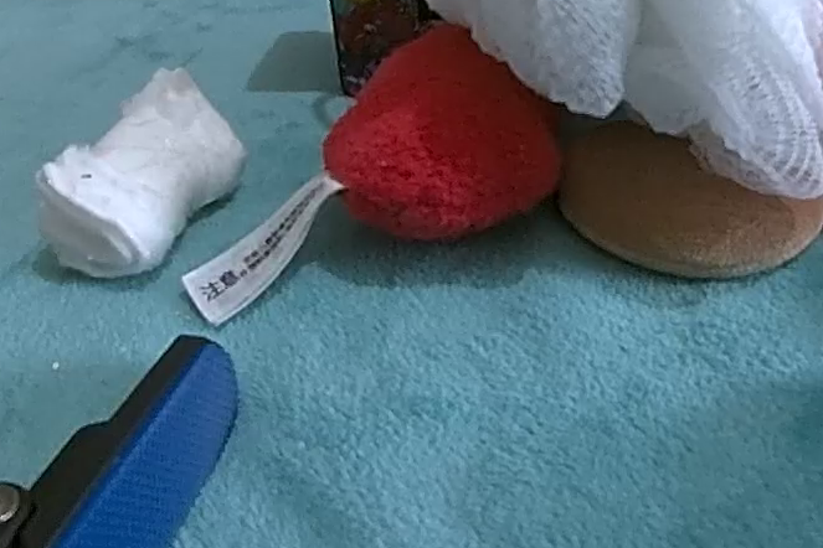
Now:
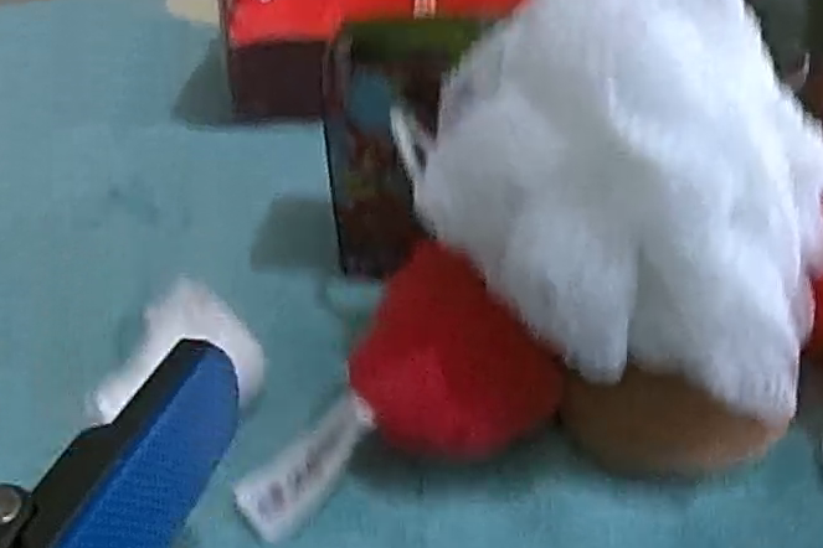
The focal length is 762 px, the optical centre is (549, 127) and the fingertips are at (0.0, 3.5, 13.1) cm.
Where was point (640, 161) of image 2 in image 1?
out of view
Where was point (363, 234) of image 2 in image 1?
[364, 47]
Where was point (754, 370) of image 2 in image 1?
[773, 120]
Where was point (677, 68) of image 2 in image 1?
out of view
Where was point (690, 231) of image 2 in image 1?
out of view
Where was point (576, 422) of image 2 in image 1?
[576, 204]
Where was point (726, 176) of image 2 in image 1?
out of view
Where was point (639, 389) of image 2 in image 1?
[646, 165]
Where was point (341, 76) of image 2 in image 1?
out of view
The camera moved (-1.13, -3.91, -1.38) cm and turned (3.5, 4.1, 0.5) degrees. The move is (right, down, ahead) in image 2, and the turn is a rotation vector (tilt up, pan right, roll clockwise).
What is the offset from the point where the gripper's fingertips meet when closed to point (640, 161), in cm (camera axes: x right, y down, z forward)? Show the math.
Same point in image 1: out of view, so can't triangulate
Estimated depth ≈ 12.2 cm
Right of the camera = (x - centre x) × depth / focal length = (640 - 549) × 12.2 / 762 = 1.5 cm
Down from the camera = (y - centre y) × depth / focal length = (161 - 127) × 12.2 / 762 = 0.5 cm
Offset = (right, down, depth) - fingertips = (1.5, 0.5, 12.2) - (0.0, 3.5, 13.1) = (1.5, -3.0, -0.9) cm
Between the fingers? no
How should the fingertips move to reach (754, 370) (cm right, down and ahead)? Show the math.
Same point in image 1: (773, 120)
Lens distortion: too large to triangulate
Estimated depth ≈ 12.9 cm
Right of the camera ≈ 3.7 cm
Down from the camera ≈ 4.4 cm
Offset = (right, down, depth) - fingertips = (3.7, 4.4, 12.9) - (0.0, 3.5, 13.1) = (3.7, 0.9, -0.2) cm
Between the fingers? maybe
